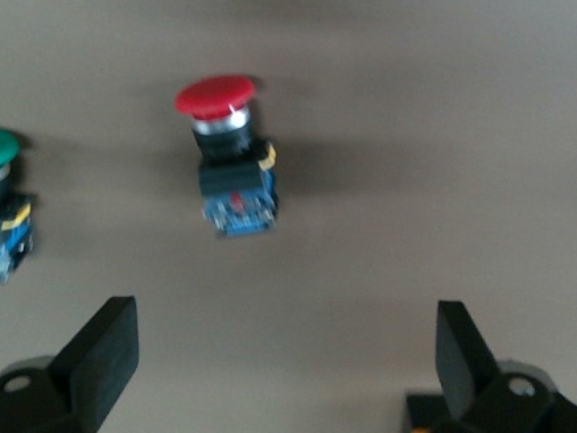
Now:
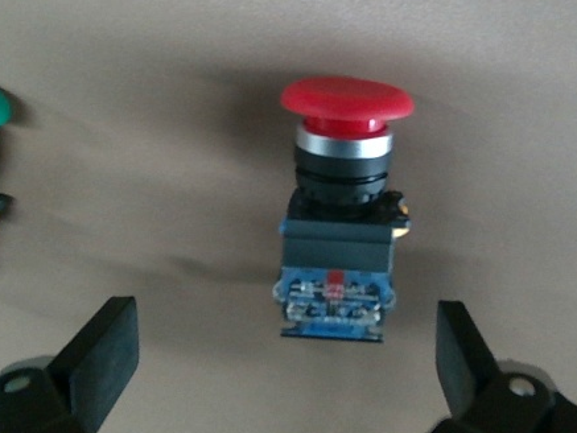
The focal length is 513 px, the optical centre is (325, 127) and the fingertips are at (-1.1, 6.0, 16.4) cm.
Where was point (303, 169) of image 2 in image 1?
[200, 143]
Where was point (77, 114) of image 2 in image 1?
[60, 134]
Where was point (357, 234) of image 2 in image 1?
[241, 172]
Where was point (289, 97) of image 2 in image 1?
[179, 104]
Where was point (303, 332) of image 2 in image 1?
[228, 235]
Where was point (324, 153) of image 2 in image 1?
[208, 133]
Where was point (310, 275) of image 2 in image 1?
[221, 201]
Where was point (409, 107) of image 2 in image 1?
[251, 89]
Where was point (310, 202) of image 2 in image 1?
[211, 160]
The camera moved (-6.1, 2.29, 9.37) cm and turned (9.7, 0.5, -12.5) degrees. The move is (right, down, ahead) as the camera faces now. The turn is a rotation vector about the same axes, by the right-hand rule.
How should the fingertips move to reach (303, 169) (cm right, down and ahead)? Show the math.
Same point in image 1: (200, 143)
Lens distortion: small
With the camera's turn undone = (200, 143) rotated by (-9.7, -0.5, 12.5) degrees = (183, 202)
Parallax in x = 183 - 303 = -120 px
Pixels from centre = 183 - 325 = -142 px
Depth = (focal length * move right - pixels from centre * move ahead) / parallax = (513 * (-6.1) - (-142) * 9.37) / (-120) = (-3129.3 - (-1330.54)) / (-120) = -1798.76 / (-120) = 15.0 cm
Right of the camera = (x - centre x) * depth / focal length = (303 - 325) * 15.0 / 513 = -0.6 cm
Down from the camera = (y - centre y) * depth / focal length = (169 - 127) * 15.0 / 513 = 1.2 cm
Offset = (right, down, depth) - fingertips = (-0.6, 1.2, 15.0) - (-1.1, 6.0, 16.4) = (0.5, -4.8, -1.4) cm
Is that point where the fingertips would close? no
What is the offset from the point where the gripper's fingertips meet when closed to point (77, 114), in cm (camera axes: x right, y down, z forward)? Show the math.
Same point in image 1: (60, 134)
Lens distortion: small
With the camera's turn undone = (60, 134) rotated by (-9.7, -0.5, 12.5) degrees = (48, 162)
Parallax in y = 162 - 114 = 48 px
Pixels from centre = 162 - 127 = 35 px
Depth = (focal length * move down - pixels from centre * move ahead) / parallax = (513 * 2.29 - 35 * 9.37) / 48 = (1174.77 - 327.95) / 48 = 846.82 / 48 = 17.6 cm
Right of the camera = (x - centre x) * depth / focal length = (77 - 325) * 17.6 / 513 = -8.5 cm
Down from the camera = (y - centre y) * depth / focal length = (114 - 127) * 17.6 / 513 = -0.4 cm
Offset = (right, down, depth) - fingertips = (-8.5, -0.4, 17.6) - (-1.1, 6.0, 16.4) = (-7.4, -6.4, 1.2) cm
Is that point where the fingertips would close? no
